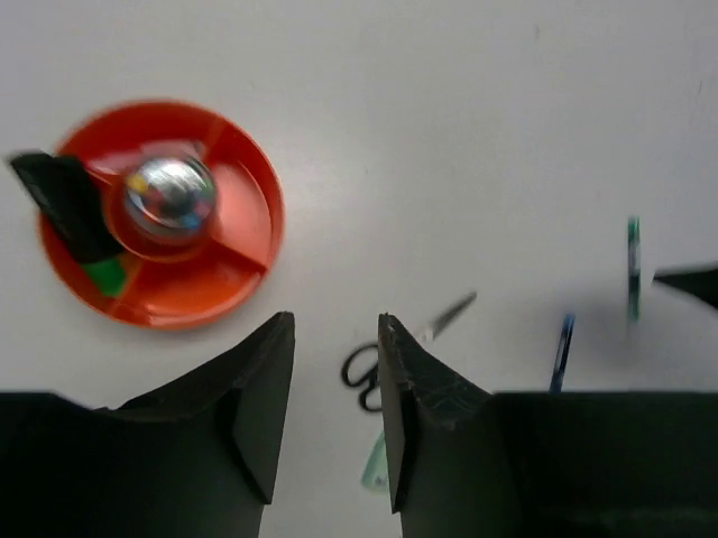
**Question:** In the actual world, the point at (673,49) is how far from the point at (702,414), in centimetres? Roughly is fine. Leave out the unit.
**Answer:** 66

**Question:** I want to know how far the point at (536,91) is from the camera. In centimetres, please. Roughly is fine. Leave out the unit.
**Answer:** 47

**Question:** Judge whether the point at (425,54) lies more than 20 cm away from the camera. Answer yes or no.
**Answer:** Yes

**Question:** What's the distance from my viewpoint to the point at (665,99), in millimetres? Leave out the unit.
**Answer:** 515

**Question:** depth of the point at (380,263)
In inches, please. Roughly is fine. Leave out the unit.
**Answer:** 16

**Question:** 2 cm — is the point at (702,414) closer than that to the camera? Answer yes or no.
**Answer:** No

